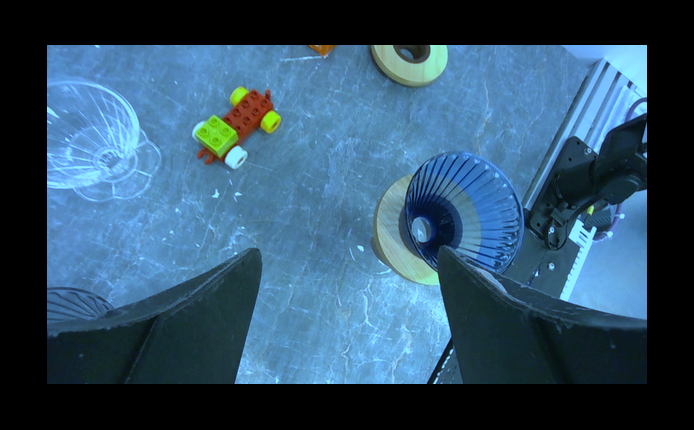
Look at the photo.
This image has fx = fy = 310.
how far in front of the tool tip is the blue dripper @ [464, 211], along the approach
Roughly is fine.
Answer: about 9 centimetres
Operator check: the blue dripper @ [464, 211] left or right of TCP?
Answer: right
